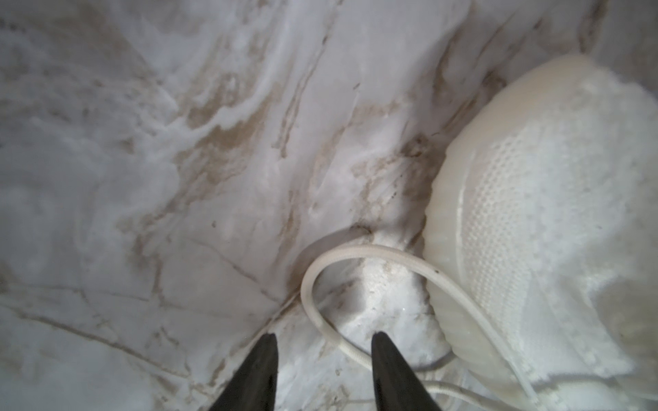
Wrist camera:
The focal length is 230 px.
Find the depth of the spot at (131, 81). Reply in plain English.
From the viewpoint of this photo, the spot at (131, 81) is 8 cm away.
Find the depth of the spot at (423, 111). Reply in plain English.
From the viewpoint of this photo, the spot at (423, 111) is 9 cm away.
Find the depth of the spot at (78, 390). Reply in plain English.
From the viewpoint of this photo, the spot at (78, 390) is 10 cm away.
